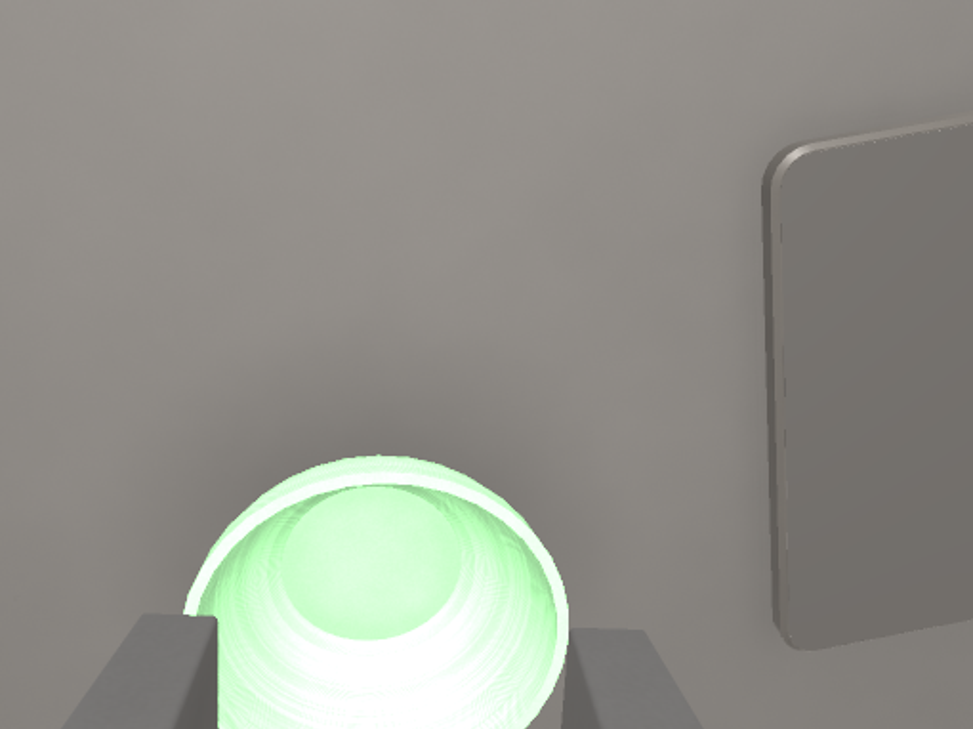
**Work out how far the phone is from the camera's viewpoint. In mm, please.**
~244 millimetres

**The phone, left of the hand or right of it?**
right

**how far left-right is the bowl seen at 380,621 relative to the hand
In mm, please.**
7 millimetres left

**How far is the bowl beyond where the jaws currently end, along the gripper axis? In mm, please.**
~136 millimetres

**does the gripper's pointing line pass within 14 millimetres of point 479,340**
no

